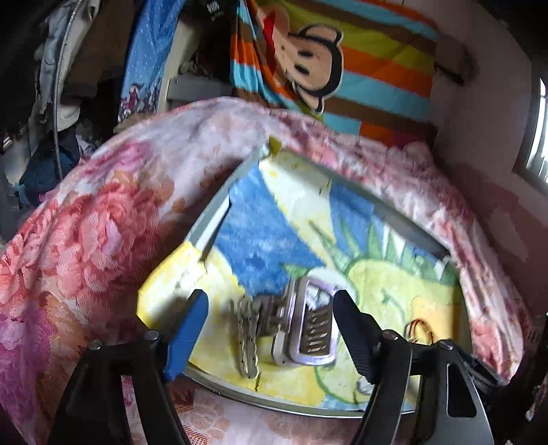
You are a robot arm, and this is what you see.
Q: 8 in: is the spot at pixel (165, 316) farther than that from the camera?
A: No.
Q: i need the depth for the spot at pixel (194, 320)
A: Roughly 3.5 in.
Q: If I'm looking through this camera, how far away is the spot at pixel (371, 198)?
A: Roughly 10.3 in.
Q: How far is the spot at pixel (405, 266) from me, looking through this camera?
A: Roughly 9.5 in.
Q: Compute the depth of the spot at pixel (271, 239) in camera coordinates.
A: Roughly 7.6 in.
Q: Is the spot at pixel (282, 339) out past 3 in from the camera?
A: Yes.
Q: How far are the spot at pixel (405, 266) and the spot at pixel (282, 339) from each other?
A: Roughly 8.5 in.
